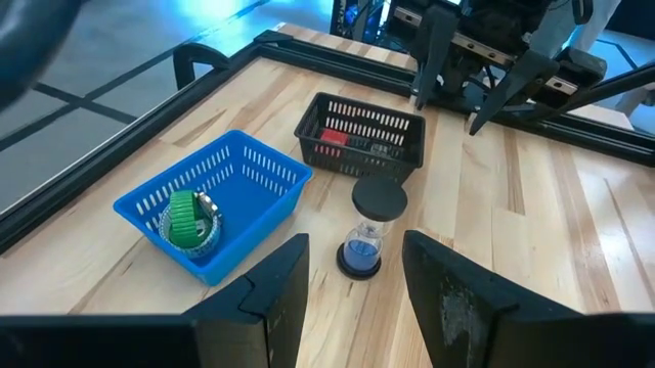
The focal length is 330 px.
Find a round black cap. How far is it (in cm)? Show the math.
Position in the image: (379, 193)
Edges: (352, 198), (406, 198)
Apparent size = 406 - 352 = 54 px
Real size ~ 4.6 cm
Distance = focal length * real size / apparent size = 330 * 4.6 / 54 = 28.1 cm
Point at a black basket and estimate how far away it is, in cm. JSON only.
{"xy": [381, 132], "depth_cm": 47.5}
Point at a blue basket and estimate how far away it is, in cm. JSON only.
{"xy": [253, 179], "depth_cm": 39.6}
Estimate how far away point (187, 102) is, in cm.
49.0
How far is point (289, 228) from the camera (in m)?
0.361
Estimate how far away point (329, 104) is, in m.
0.471
